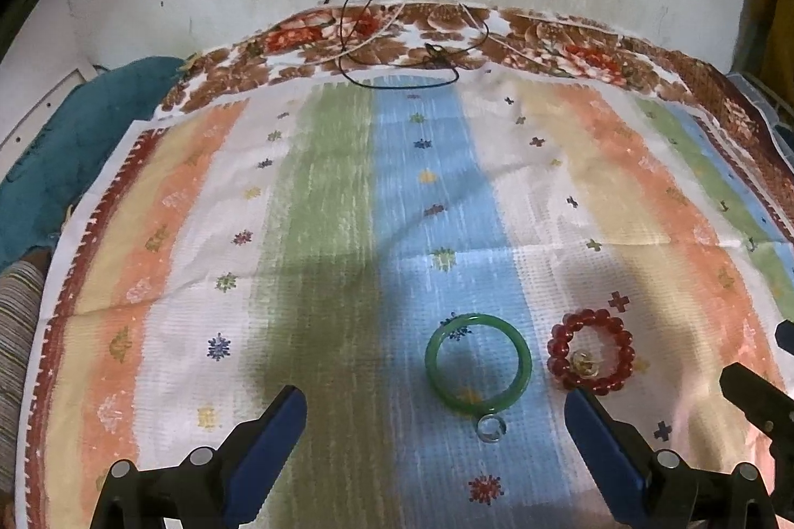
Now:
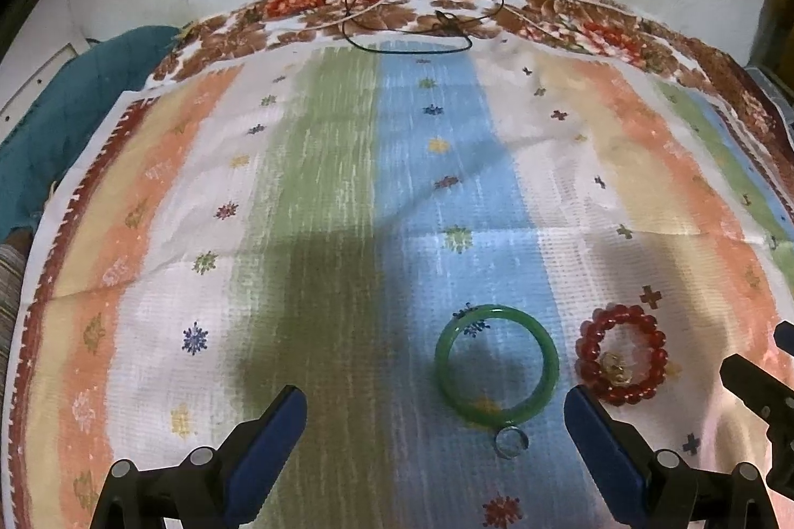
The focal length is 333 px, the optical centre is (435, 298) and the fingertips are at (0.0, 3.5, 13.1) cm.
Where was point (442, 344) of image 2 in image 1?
[431, 347]
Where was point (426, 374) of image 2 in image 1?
[418, 372]
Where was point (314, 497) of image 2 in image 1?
[324, 478]
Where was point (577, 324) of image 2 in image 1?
[549, 327]
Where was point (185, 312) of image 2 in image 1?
[209, 325]
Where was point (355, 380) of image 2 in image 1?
[359, 378]
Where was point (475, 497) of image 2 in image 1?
[462, 475]
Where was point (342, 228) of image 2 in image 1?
[345, 252]
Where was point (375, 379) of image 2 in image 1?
[376, 377]
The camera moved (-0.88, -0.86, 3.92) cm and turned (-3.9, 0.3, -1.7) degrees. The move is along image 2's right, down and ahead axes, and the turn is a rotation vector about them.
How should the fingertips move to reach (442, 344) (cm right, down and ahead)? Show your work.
In image 1: (431, 347)
Lens distortion: small
Without the rotation = (431, 347) rotated by (3.9, -0.3, 1.7) degrees = (428, 324)
Parallax in y = 324 − 344 = -20 px
Pixels from centre = 324 − 298 = 26 px
Depth = (focal length × move down − pixels from centre × move ahead) ÷ parallax = (333 × (-0.86) − 26 × 3.92) ÷ (-20) = (-286.38 − 101.92) ÷ (-20) = -388.3 ÷ (-20) = 19.4 cm
Right of the camera = (x − centre x) × depth ÷ focal length = (442 − 435) × 19.4 ÷ 333 = 0.4 cm
Down from the camera = (y − centre y) × depth ÷ focal length = (344 − 298) × 19.4 ÷ 333 = 2.7 cm
Offset = (right, down, depth) − fingertips = (0.4, 2.7, 19.4) − (0.0, 3.5, 13.1) = (0.4, -0.8, 6.3) cm
Between the fingers? no
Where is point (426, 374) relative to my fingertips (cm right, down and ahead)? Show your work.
In image 1: (418, 372)
Lens distortion: small
Without the rotation = (418, 372) rotated by (3.9, -0.3, 1.7) degrees = (415, 348)
Parallax in y = 348 − 374 = -26 px
Pixels from centre = 348 − 298 = 50 px
Depth = (focal length × move down − pixels from centre × move ahead) ÷ parallax = (333 × (-0.86) − 50 × 3.92) ÷ (-26) = (-286.38 − 196) ÷ (-26) = -482.38 ÷ (-26) = 18.6 cm
Right of the camera = (x − centre x) × depth ÷ focal length = (426 − 435) × 18.6 ÷ 333 = -0.5 cm
Down from the camera = (y − centre y) × depth ÷ focal length = (374 − 298) × 18.6 ÷ 333 = 4.2 cm
Offset = (right, down, depth) − fingertips = (-0.5, 4.2, 18.6) − (0.0, 3.5, 13.1) = (-0.5, 0.7, 5.5) cm
Between the fingers? no
